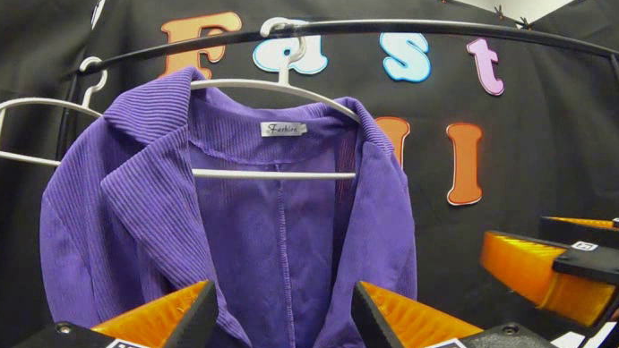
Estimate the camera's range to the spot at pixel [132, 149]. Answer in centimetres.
Roughly 19 centimetres from the viewpoint.
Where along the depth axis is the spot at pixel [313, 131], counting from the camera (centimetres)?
33 centimetres or so.
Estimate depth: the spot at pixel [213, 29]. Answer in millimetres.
857 millimetres or so.
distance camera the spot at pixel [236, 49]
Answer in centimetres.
85 centimetres or so.
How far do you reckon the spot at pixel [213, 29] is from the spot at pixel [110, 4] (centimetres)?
Roughly 61 centimetres in a straight line.
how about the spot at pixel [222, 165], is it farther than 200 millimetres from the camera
Yes.
